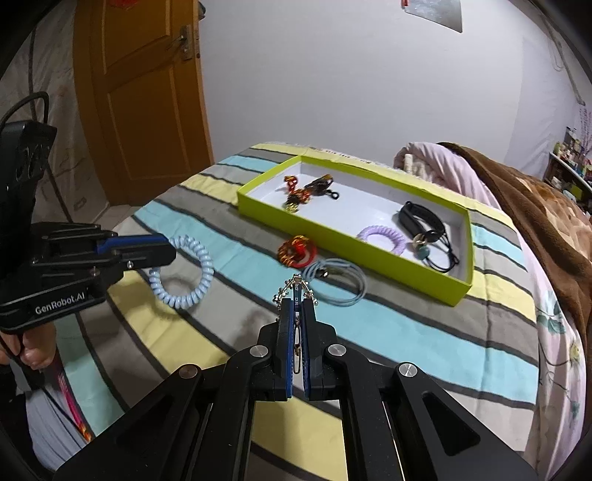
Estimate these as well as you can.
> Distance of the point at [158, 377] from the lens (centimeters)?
Looks like 13.4 centimetres.
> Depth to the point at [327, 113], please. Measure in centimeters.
Depth: 109.8 centimetres.
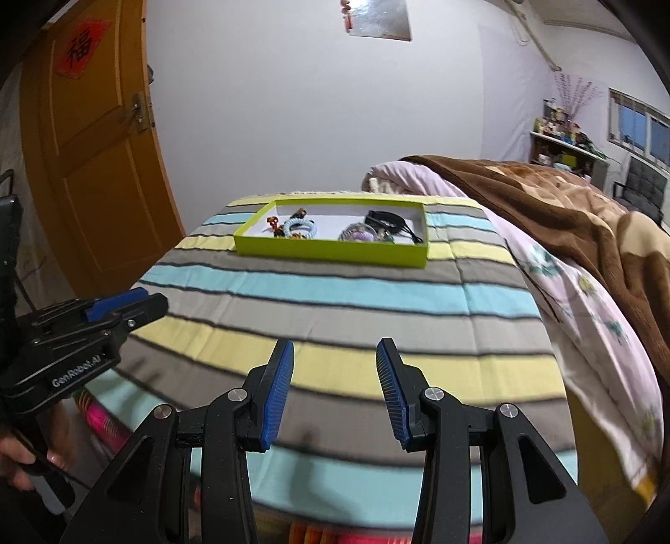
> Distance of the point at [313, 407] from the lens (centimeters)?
Looks like 18.1 centimetres.
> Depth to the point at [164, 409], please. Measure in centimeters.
Depth: 6.4 centimetres.
